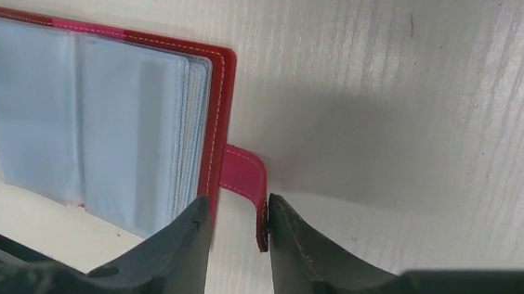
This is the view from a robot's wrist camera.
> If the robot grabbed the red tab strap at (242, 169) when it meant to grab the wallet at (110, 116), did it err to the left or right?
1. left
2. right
2. right
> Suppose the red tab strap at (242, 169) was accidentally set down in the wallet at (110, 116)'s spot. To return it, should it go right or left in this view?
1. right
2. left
1. right
